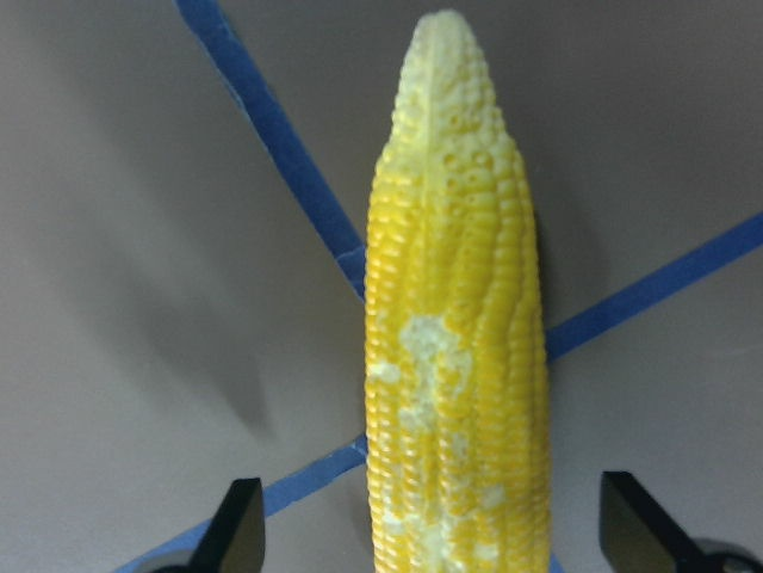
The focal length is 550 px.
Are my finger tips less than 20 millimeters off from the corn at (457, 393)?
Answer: no
